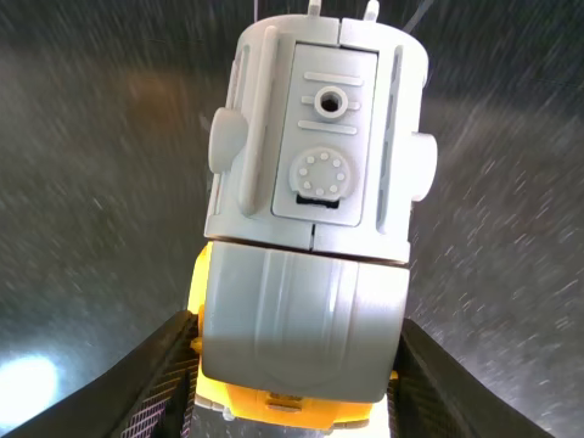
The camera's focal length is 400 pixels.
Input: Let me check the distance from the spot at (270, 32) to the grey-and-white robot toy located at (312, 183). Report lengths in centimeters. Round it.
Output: 4 centimetres
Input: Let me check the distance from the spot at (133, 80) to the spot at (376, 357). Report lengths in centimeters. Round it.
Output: 20 centimetres
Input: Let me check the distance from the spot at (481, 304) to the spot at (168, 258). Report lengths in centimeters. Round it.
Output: 15 centimetres
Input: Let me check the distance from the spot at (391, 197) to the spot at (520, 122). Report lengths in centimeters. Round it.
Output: 17 centimetres
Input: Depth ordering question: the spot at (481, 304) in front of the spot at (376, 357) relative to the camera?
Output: No
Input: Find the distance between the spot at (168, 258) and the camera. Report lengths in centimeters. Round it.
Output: 20 centimetres
